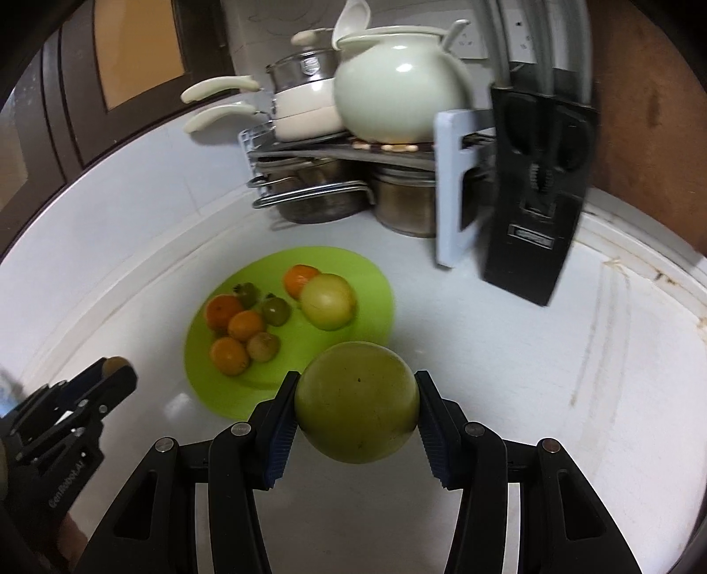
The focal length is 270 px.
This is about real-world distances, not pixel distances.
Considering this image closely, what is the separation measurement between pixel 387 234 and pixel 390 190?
0.067 meters

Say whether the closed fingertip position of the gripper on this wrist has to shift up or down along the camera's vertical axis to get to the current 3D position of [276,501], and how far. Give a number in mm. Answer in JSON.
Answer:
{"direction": "down", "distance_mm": 104}

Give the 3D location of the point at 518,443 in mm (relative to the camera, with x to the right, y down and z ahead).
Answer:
(52, 45, 68)

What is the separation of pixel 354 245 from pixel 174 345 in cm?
26.5

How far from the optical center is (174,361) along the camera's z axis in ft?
0.838

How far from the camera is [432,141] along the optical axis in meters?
0.233

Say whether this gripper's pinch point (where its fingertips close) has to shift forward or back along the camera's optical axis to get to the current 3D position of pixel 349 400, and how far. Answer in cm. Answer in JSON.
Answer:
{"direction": "back", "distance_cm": 4.6}

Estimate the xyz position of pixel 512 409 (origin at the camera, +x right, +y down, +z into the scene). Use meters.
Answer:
(0.118, 0.081, 0.172)

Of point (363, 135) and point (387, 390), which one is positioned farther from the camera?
point (363, 135)

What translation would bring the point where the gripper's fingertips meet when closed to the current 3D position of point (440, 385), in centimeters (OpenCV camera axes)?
(6.3, 2.8, 7.1)

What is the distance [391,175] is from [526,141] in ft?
0.579

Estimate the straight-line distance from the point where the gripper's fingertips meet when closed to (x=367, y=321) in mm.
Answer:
112

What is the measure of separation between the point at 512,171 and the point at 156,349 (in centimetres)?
43.1

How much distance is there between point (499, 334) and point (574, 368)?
0.081m

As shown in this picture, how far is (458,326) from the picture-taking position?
0.776ft

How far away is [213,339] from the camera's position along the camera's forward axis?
25.5 centimetres

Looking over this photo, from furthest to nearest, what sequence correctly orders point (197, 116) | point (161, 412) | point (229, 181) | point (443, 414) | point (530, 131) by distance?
point (229, 181), point (197, 116), point (161, 412), point (530, 131), point (443, 414)

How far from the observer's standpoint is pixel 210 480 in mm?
50

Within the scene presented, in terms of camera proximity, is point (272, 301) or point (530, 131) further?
point (272, 301)

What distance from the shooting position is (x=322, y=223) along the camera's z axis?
1.361 ft

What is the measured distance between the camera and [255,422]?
79 mm

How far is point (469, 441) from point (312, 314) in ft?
0.590

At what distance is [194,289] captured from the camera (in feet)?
1.144

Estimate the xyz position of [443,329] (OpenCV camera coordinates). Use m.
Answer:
(0.078, 0.023, 0.237)

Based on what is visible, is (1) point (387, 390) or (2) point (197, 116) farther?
(2) point (197, 116)

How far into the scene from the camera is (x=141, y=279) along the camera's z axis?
380 mm

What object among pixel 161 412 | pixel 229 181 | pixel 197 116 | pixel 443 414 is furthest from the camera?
pixel 229 181
